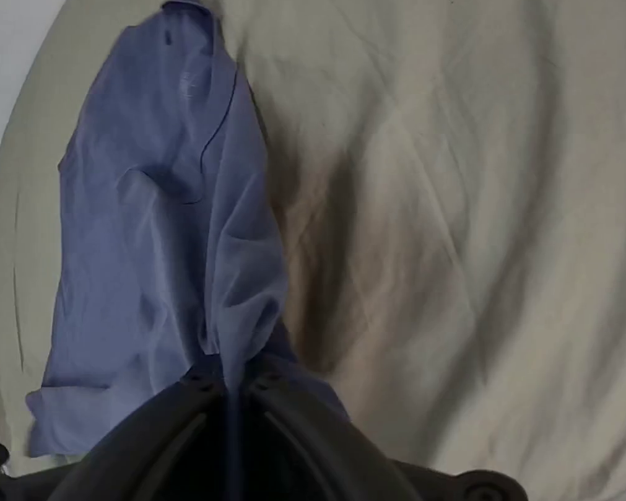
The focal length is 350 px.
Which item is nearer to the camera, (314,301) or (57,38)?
(314,301)

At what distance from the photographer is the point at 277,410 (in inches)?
3.18

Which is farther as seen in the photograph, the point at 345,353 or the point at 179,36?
the point at 179,36

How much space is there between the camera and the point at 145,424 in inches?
2.68

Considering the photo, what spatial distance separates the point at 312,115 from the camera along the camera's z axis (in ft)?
0.686

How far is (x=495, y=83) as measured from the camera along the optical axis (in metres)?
0.156

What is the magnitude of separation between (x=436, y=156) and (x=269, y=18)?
170mm

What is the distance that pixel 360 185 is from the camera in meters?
0.193

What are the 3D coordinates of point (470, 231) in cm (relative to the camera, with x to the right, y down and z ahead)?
(7.7, -0.7, 16.3)

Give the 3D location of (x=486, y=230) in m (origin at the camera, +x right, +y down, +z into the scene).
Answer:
(0.084, -0.008, 0.159)

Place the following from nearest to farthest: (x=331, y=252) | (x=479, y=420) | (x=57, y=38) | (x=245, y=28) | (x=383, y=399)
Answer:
(x=479, y=420)
(x=383, y=399)
(x=331, y=252)
(x=245, y=28)
(x=57, y=38)

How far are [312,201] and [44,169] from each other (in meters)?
0.535

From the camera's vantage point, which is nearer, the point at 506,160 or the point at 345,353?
the point at 506,160

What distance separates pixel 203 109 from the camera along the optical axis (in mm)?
234

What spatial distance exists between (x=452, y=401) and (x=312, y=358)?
8.2 cm

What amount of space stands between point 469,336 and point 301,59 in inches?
7.67

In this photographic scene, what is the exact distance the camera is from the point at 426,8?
0.172 metres

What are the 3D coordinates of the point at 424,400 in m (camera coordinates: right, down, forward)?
(0.059, 0.076, 0.167)

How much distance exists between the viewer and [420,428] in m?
0.166

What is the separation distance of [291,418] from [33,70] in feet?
3.552

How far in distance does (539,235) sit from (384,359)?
0.097 meters

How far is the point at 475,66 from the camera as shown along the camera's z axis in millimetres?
161

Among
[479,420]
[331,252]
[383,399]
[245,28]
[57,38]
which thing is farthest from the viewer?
[57,38]
